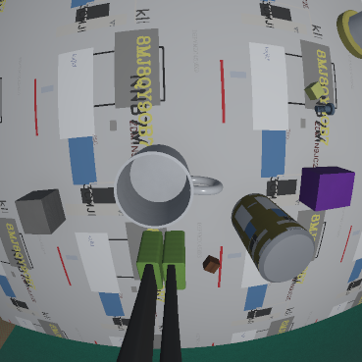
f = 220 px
range to the can from gripper tips ... 5.2 in
required end effector move to reach the block at (211, 264) ... 2.0 in right; 7.2 in down; 5.4 in forward
TCP centering move for the bolt ... 8.7 in right; 1.5 in up
jaw tips to the bolt forward along the approach axis ... 8.1 in
